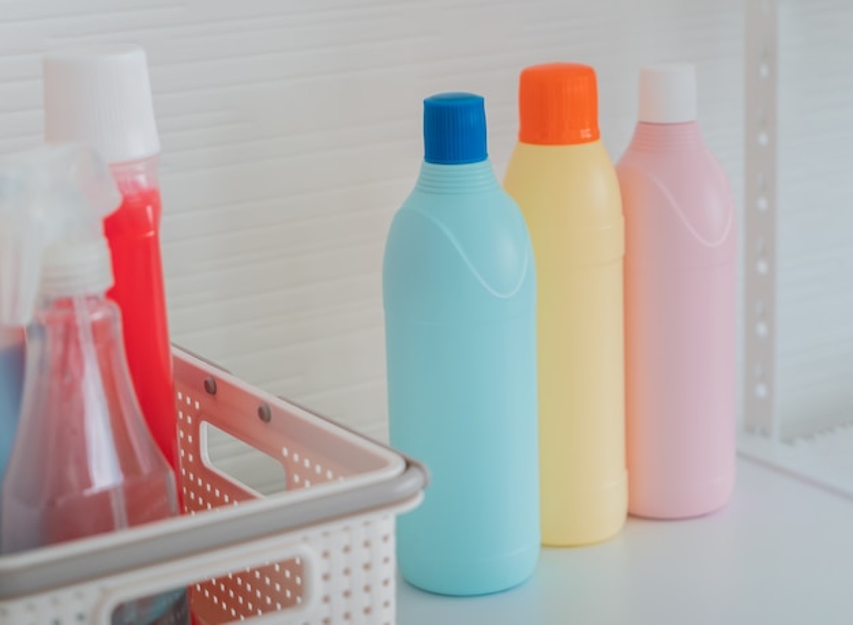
A ruler laid along the yellow plastic bottle at pixel column 574, row 300 would read about twenty-seven centimetres.
A ruler laid along the pink plastic bottle at pixel column 677, row 305 would read about twenty-six centimetres.
A ruler laid along the blue plastic bottle at pixel column 465, row 364 would read about twenty-seven centimetres.
The width of the orange bottle cap at pixel column 557, row 104 is five centimetres.
